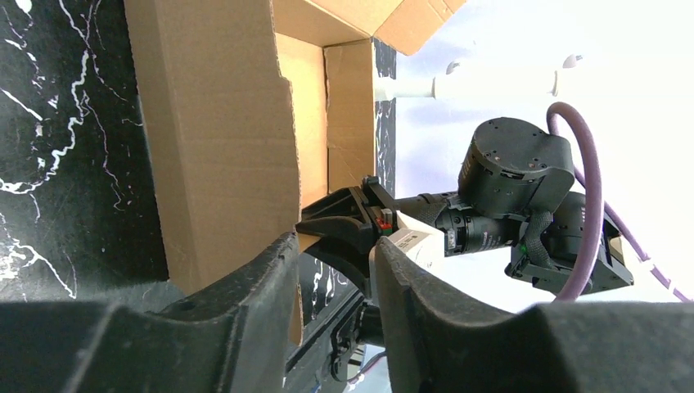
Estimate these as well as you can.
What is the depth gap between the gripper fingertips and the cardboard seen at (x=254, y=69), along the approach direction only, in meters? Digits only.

0.061

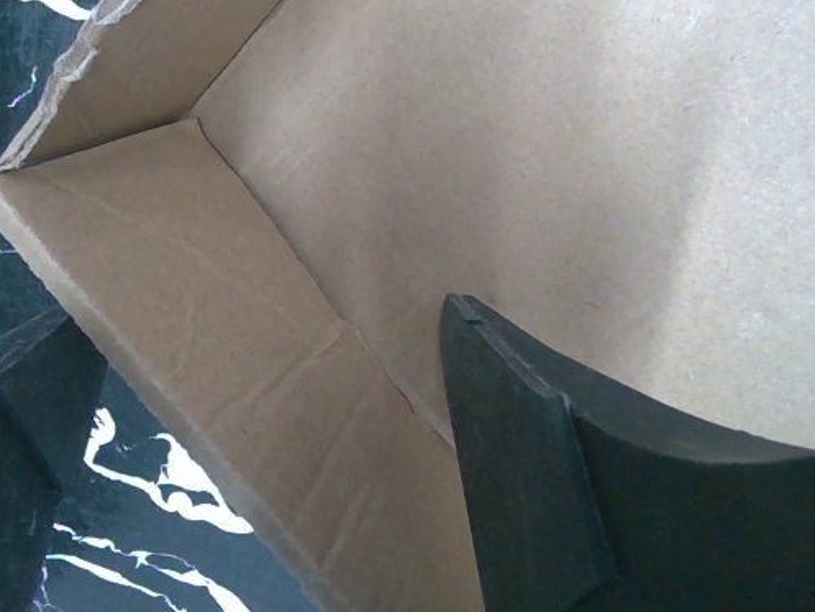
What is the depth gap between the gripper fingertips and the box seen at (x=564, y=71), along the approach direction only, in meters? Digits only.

0.028

